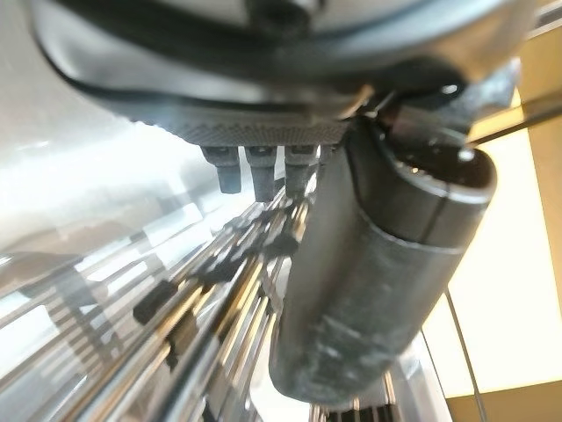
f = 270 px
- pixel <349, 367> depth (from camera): 0.06 meters.
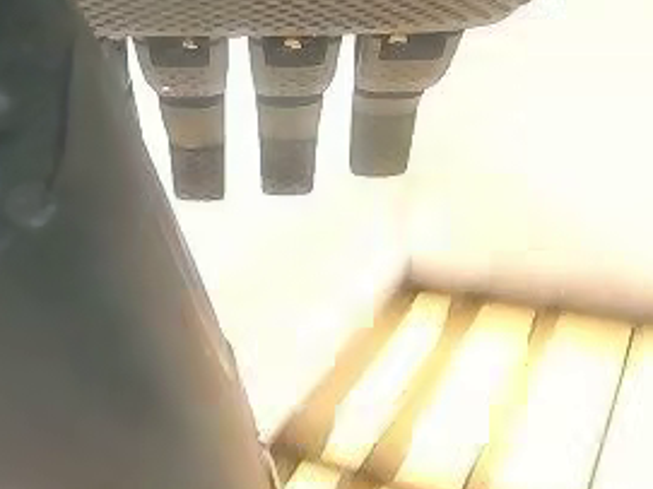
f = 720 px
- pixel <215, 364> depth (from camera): 0.06 meters.
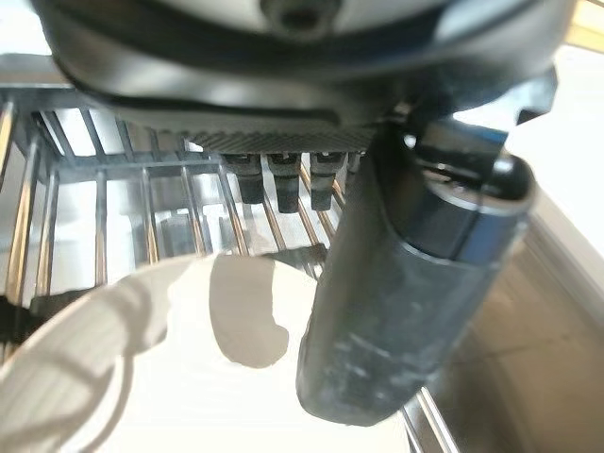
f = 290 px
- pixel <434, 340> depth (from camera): 0.06 meters.
